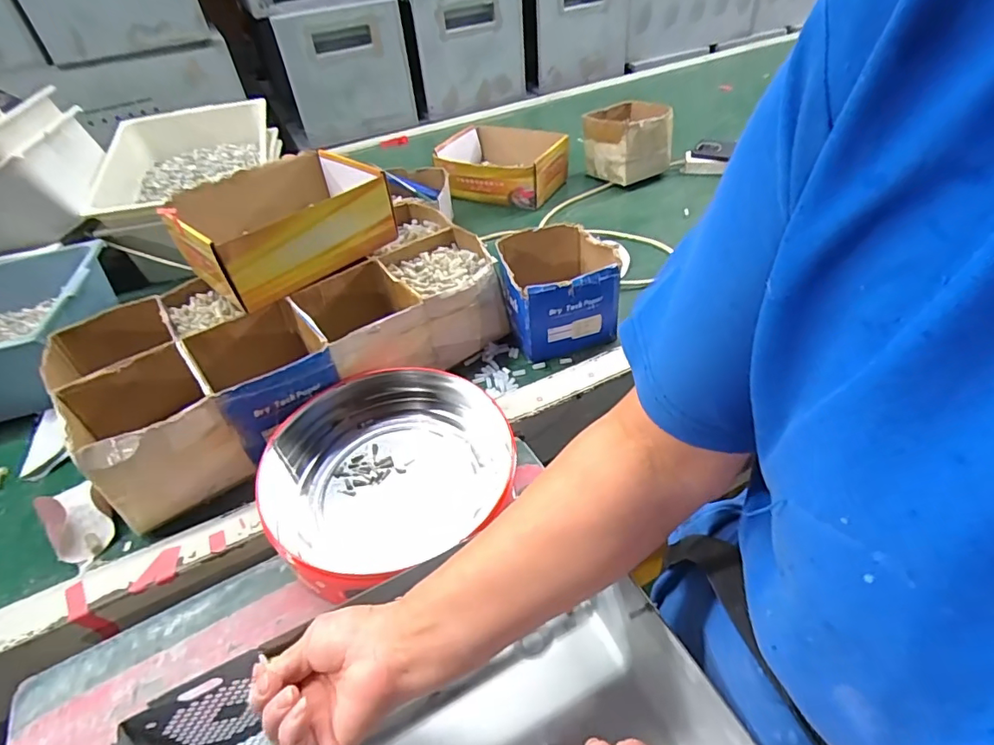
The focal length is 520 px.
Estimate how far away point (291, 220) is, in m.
0.640
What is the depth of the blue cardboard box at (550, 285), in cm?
70.6
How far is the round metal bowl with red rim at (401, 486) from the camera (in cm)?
55.8
